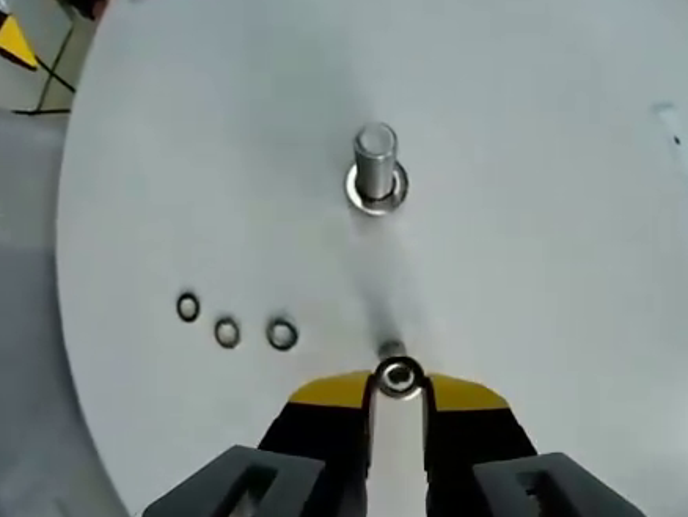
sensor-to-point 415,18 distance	22 cm
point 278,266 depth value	20 cm
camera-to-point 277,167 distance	21 cm
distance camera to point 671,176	18 cm
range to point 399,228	19 cm
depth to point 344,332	19 cm
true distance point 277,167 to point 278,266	6 cm
